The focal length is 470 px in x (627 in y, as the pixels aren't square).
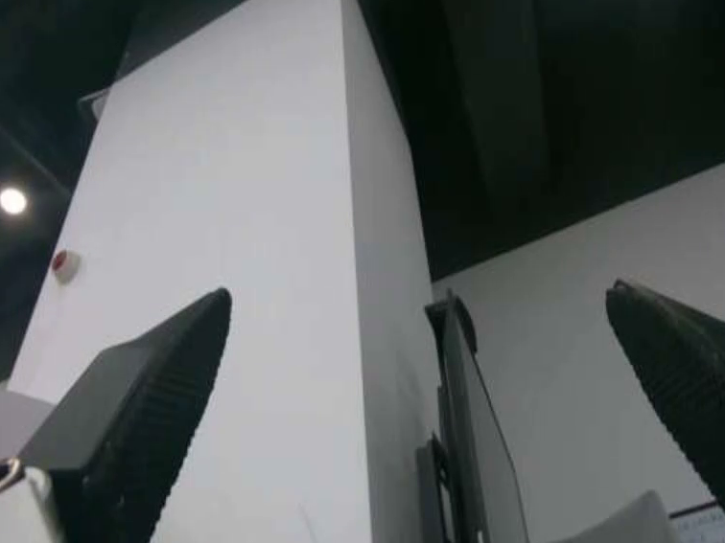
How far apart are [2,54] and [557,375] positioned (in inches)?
128.86

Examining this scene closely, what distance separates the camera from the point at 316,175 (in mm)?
1293

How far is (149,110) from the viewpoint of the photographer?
6.041 feet

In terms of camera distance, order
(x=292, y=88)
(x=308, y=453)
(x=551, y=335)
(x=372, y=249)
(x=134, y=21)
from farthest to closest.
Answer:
(x=551, y=335), (x=134, y=21), (x=292, y=88), (x=372, y=249), (x=308, y=453)

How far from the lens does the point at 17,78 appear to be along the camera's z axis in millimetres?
2547

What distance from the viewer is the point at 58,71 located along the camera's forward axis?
254.8 centimetres

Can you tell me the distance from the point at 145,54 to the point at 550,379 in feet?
7.96

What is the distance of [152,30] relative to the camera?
6.992 feet

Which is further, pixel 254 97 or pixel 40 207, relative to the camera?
pixel 40 207

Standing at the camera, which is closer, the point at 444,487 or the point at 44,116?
the point at 444,487

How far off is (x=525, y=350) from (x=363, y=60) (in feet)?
5.52

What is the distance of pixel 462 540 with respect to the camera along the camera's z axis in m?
0.87

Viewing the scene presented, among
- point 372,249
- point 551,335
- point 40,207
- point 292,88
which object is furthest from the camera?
point 40,207

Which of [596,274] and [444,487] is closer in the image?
[444,487]

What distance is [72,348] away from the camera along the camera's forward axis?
4.742 feet

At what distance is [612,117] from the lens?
262.7cm

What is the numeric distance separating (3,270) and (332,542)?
353.9cm

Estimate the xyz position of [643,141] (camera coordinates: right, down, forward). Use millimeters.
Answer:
(1698, -589, 2707)

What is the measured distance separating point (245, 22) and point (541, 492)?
7.294 feet

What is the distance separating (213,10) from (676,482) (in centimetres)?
270.3

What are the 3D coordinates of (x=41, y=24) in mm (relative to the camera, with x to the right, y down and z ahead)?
(-1638, -951, 2397)

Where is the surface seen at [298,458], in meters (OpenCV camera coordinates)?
(-0.131, 0.291, 0.986)

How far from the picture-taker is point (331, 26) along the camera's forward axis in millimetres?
1551
